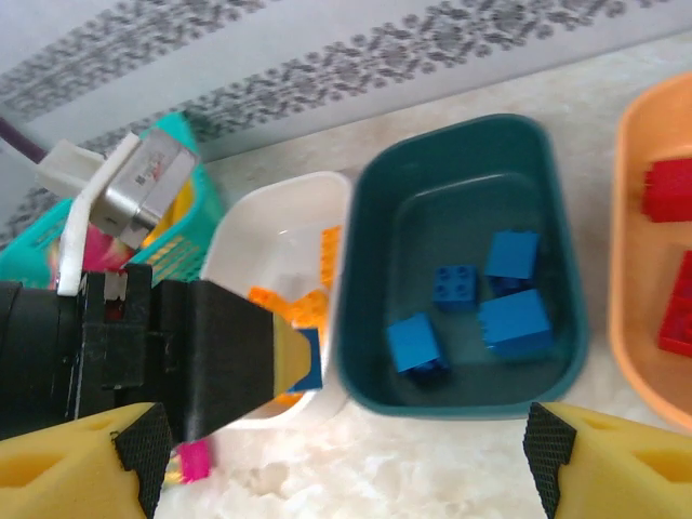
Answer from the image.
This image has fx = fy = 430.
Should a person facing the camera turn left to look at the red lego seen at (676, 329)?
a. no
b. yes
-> b
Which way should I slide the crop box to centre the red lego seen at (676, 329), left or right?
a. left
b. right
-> b
